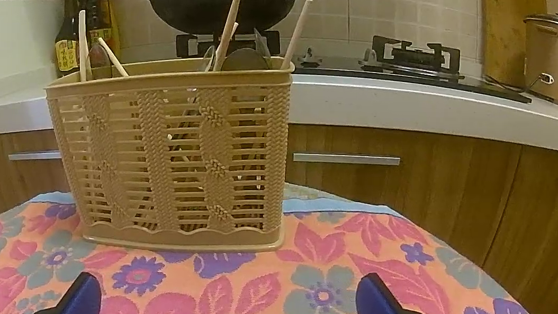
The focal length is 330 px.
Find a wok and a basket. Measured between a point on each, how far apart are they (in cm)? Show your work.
Wok: at (192, 7), depth: about 52.5 cm
Basket: at (174, 153), depth: about 22.7 cm
Difference across the image: about 31.1 cm
Depth difference = 52.5 - 22.7 = 29.8 cm
Total distance = sqrt(difference across the image^2 + depth difference^2) = sqrt(31.1^2 + 29.8^2) = 43.1 cm
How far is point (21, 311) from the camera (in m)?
0.200
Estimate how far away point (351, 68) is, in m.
0.464
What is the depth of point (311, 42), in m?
0.859
